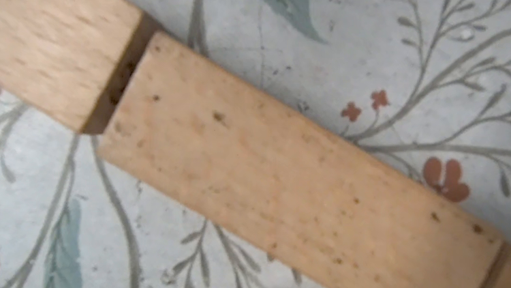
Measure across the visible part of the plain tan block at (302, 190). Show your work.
Actual size ≈ 2.4 cm
Edge pixels: (267, 252), (334, 135)
Size in pixels = √((334 − 267)² + (252 − 135)²) = 135 px
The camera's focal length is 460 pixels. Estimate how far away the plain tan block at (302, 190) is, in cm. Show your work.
Depth = focal length × actual size / size in pixels = 460 × 2.4 / 135 = 8.2 cm
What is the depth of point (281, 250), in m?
0.086
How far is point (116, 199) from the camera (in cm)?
9.9
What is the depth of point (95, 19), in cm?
8.5
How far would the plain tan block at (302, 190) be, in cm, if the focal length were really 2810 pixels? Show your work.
Depth = focal length × actual size / size in pixels = 2810 × 2.4 / 135 = 50.0 cm
